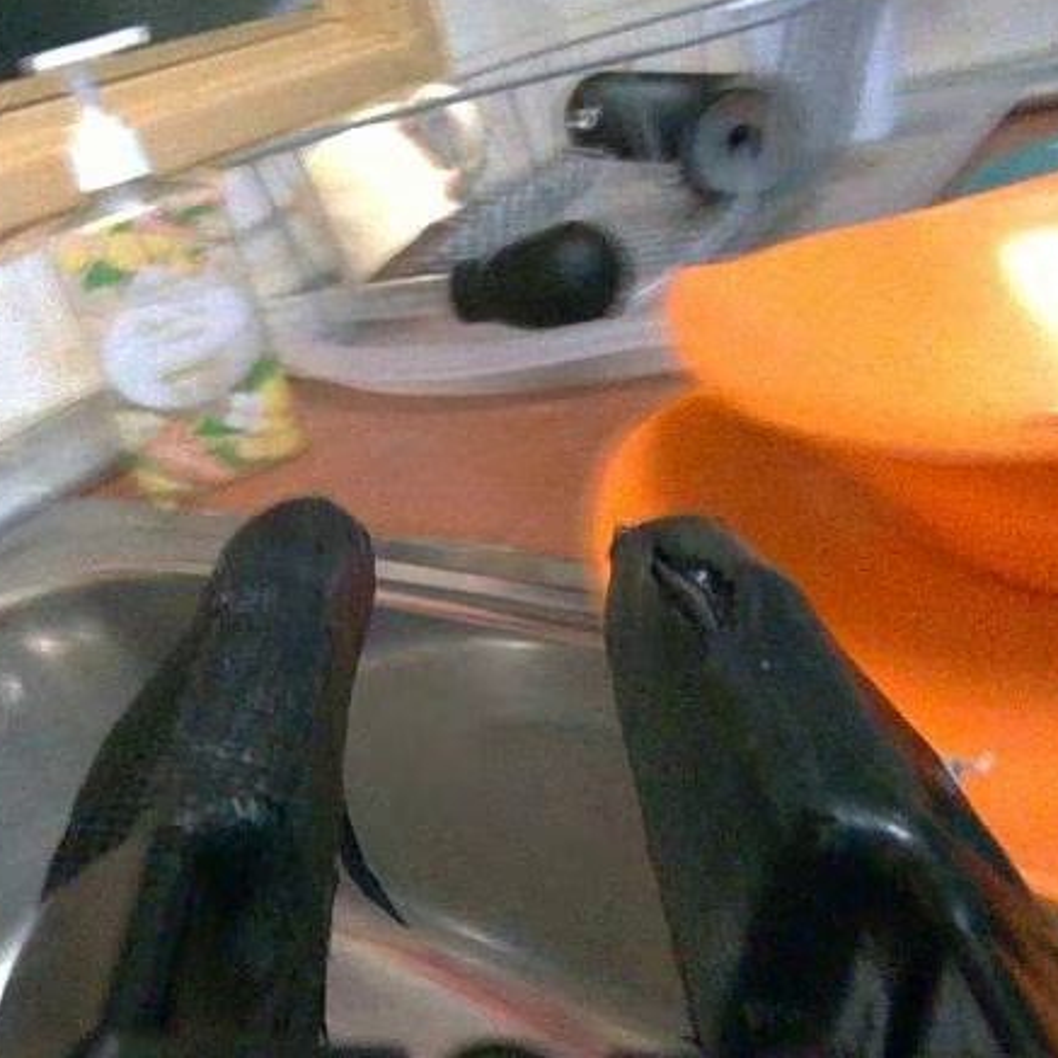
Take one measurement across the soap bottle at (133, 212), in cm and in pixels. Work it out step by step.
Real size ≈ 18.0 cm
Endpoints: (77, 46), (224, 481)
Apparent size = √((224 - 77)² + (481 - 46)²) = 459 px
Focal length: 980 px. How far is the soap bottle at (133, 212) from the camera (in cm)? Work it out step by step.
Depth = focal length · real size / apparent size = 980 · 18.0 / 459 = 38.4 cm
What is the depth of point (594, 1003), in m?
0.301
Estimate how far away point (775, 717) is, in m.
0.066
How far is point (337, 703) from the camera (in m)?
0.074
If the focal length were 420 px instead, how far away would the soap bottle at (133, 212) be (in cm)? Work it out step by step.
Depth = focal length · real size / apparent size = 420 · 18.0 / 459 = 16.5 cm
